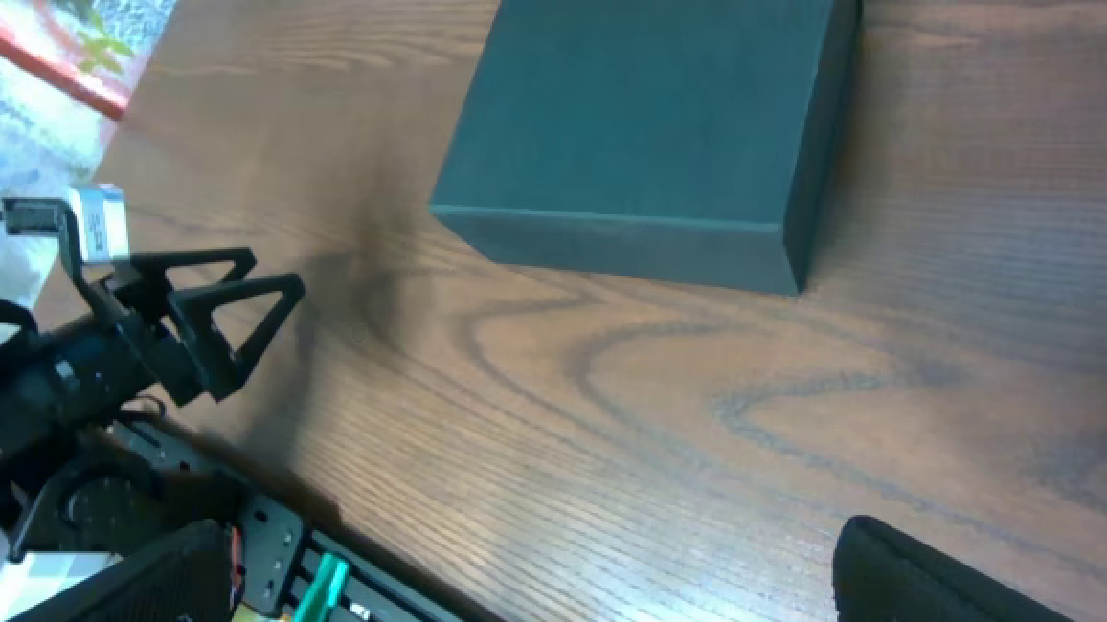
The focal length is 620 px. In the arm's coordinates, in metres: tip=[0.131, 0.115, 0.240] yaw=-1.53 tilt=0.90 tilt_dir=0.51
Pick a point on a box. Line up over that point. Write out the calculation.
Box: at (636, 163)
Where the gripper would land: (782, 563)
Offset right in the picture ≈ -0.031 m
Offset up in the picture ≈ 0.187 m
Picture right, in the arm's axes = (cos(yaw), sin(yaw)) = (cos(-1.53), sin(-1.53)) = (0.041, -0.999)
Picture up, in the arm's axes = (-sin(yaw), cos(yaw)) = (0.999, 0.041)
Move = offset right * picture right + offset up * picture up = -0.031 * (0.041, -0.999) + 0.187 * (0.999, 0.041) = (0.186, 0.039) m
New position = tip + move = (0.131, 0.115) + (0.186, 0.039) = (0.317, 0.154) m
Length of the move = sqrt(0.186^2 + 0.039^2) = 0.190 m
Lined up to begin with (within 0.02 m)? 0.190 >= 0.02, so no
